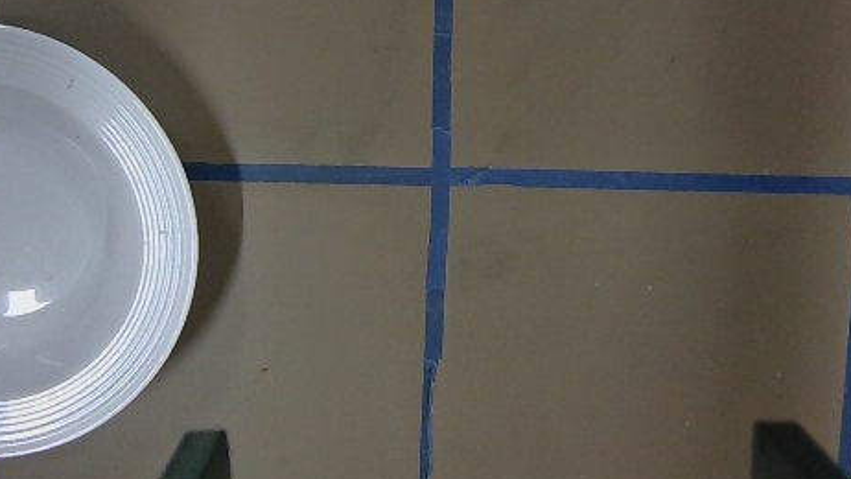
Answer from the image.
- The white round plate located at [15, 223] — how far ahead of the fingertips along the approach axis?
- The gripper's remaining advance to be level with the white round plate located at [15, 223] is 29.8 centimetres.
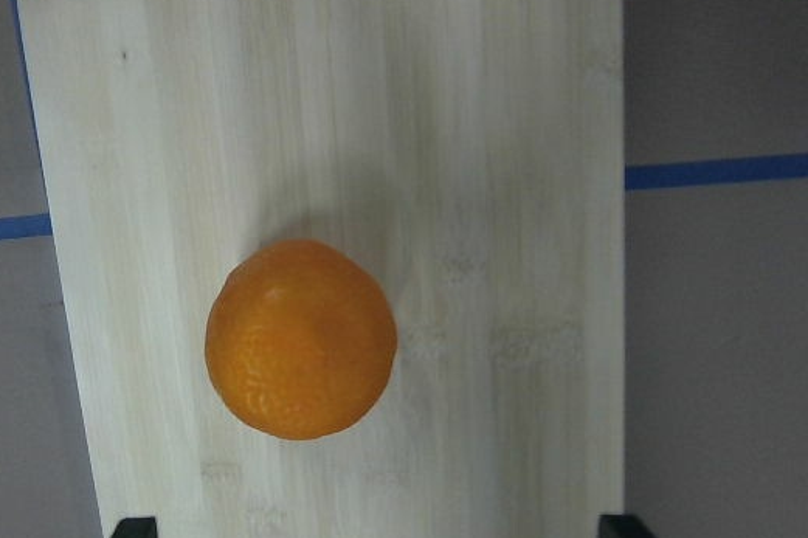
- The orange located at [300, 335] — how far ahead of the fingertips along the approach axis?
- The gripper's remaining advance to be level with the orange located at [300, 335] is 8.6 centimetres.
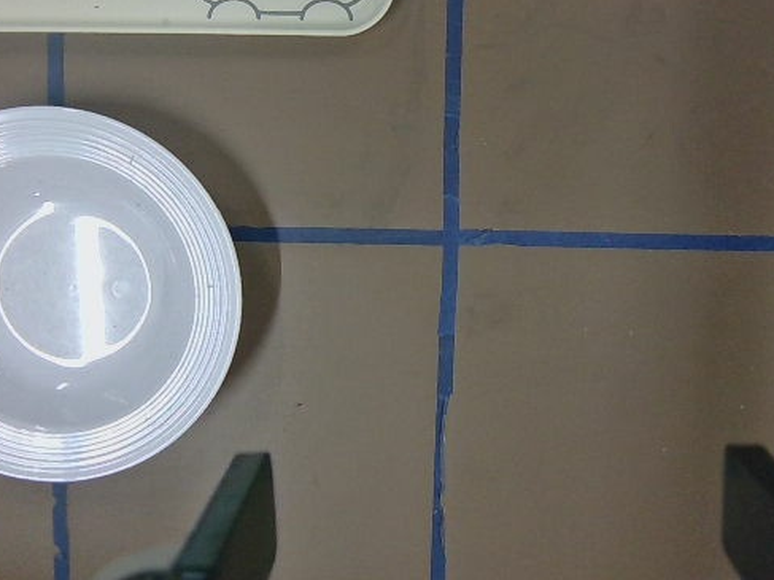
- The white round plate located at [83, 278] — how far ahead of the fingertips along the approach axis?
- The gripper's remaining advance to be level with the white round plate located at [83, 278] is 29.7 centimetres.
